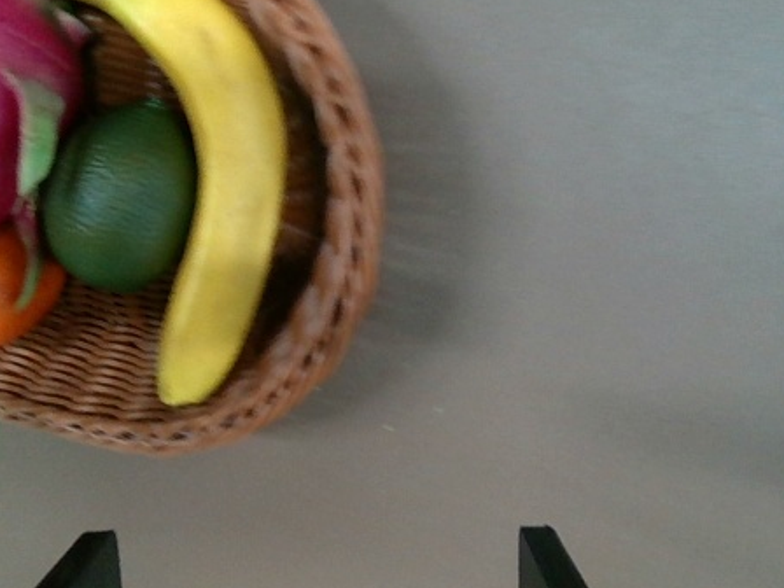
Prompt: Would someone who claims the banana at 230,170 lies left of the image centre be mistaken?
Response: No

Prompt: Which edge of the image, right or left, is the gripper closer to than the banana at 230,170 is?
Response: Right

